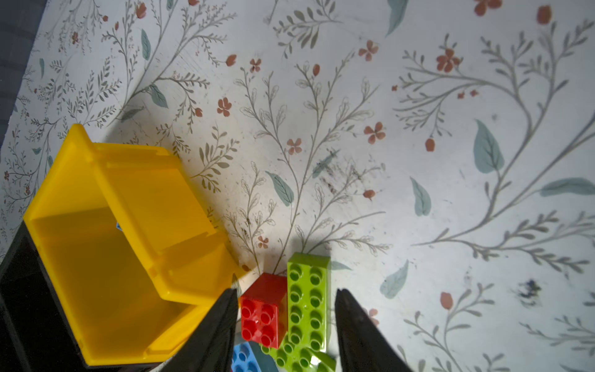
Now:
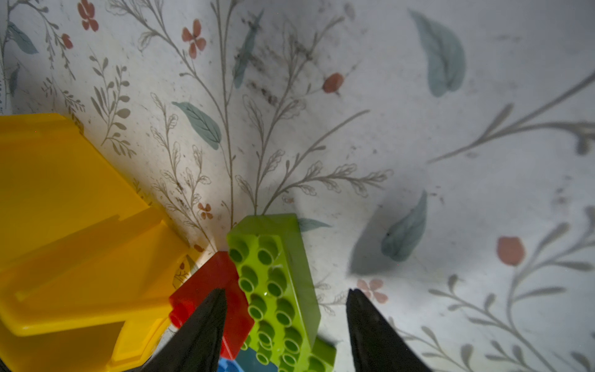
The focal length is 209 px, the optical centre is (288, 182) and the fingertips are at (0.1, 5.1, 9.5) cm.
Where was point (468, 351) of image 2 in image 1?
[422, 364]
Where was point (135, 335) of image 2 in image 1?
[182, 327]
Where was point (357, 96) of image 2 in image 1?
[380, 203]
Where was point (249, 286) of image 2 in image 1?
[297, 298]
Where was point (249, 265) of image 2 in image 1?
[297, 284]
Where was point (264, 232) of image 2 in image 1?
[315, 264]
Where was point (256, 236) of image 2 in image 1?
[309, 266]
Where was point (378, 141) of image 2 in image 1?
[387, 228]
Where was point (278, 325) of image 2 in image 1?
[307, 330]
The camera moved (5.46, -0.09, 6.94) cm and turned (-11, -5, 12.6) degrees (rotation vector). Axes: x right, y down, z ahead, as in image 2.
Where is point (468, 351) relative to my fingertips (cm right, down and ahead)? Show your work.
In image 1: (422, 364)
Lens distortion: small, but non-square pixels can throw off triangulation
Depth ~ 9.2 cm
Right of the camera ~ 8.0 cm
Down from the camera ~ 7.0 cm
From the fingertips = (right, down, depth) - fingertips = (8.0, 7.0, 9.2) - (0.1, 5.1, 9.5) = (7.9, 1.9, -0.3) cm
Is that point where the fingertips would close? no
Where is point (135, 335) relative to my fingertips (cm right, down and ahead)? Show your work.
In image 1: (182, 327)
Lens distortion: small
With the camera's turn undone = (182, 327) rotated by (11, 5, -12.6) degrees = (239, 285)
Disparity in x = 239 - 135 = 104 px
Pixels from centre = 239 - 288 = -49 px
Depth = (focal length * move right - pixels from centre * move ahead) / disparity = (209 * 5.46 - (-49) * 6.94) / 104 = (1141.14 - (-340.06)) / 104 = 1481.2 / 104 = 14.2 cm
Right of the camera ~ -10.4 cm
Down from the camera ~ 9.7 cm
From the fingertips = (right, down, depth) - fingertips = (-10.4, 9.7, 14.2) - (0.1, 5.1, 9.5) = (-10.5, 4.6, 4.7) cm
Is that point where the fingertips would close? no
